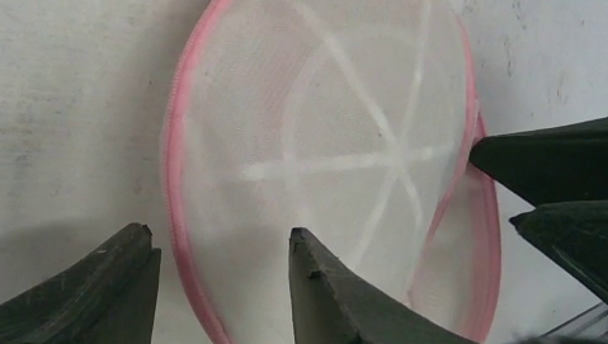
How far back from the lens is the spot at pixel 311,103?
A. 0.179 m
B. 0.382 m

A.

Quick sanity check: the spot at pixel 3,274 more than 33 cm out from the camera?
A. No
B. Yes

A.

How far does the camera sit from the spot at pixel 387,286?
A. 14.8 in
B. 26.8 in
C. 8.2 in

C.

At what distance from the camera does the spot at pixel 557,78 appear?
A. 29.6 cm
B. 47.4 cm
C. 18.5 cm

B.

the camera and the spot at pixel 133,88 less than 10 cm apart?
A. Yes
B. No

B.

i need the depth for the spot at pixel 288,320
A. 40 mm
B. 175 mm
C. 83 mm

B.

